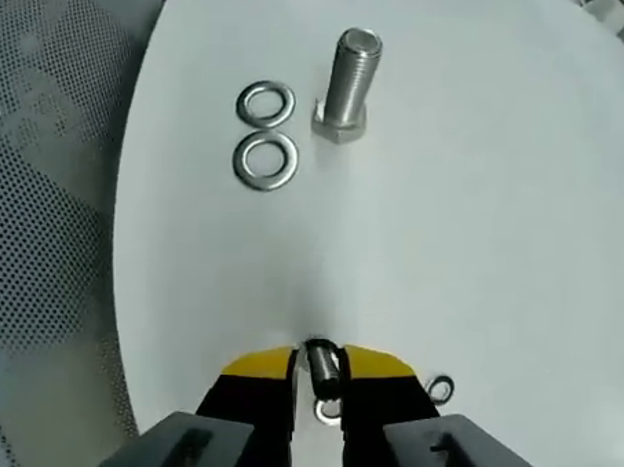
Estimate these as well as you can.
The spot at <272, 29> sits 18 cm from the camera.
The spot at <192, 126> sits 16 cm from the camera.
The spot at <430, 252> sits 16 cm from the camera.
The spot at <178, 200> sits 15 cm from the camera.
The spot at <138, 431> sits 12 cm from the camera.
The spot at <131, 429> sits 13 cm from the camera.
